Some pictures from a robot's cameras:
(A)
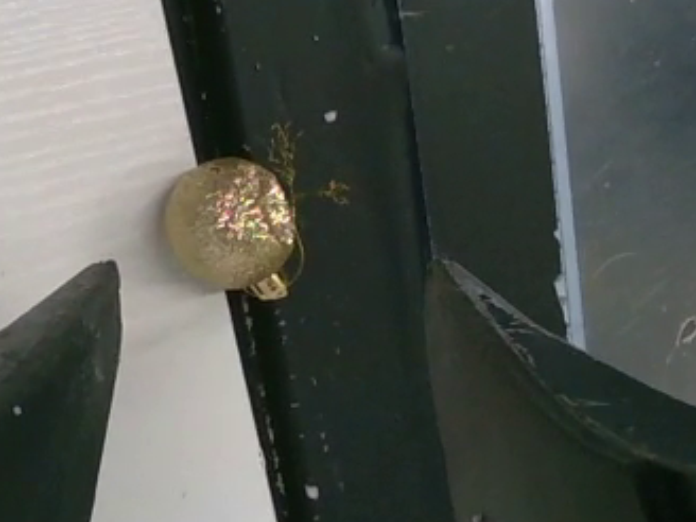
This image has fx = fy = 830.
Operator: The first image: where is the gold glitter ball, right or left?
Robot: left
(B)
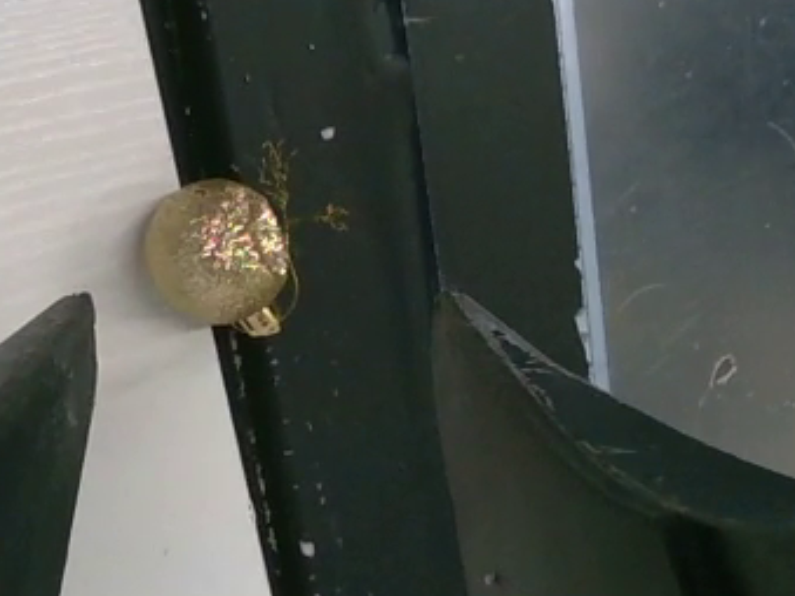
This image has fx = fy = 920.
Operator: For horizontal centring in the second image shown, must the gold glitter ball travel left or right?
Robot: right
